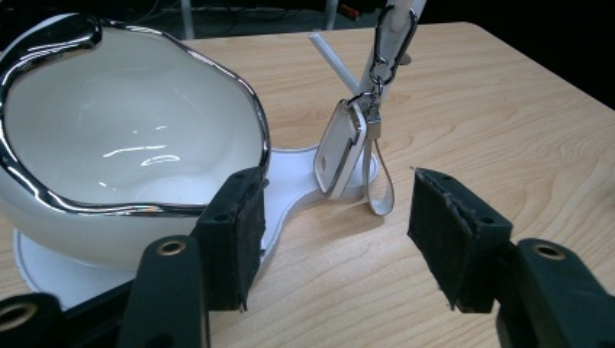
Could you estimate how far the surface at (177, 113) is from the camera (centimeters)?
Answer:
approx. 21.3 cm
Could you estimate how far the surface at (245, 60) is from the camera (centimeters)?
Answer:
approx. 37.9 cm
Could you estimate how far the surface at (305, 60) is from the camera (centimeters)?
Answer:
approx. 40.1 cm
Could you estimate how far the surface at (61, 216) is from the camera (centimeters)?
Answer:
approx. 12.1 cm
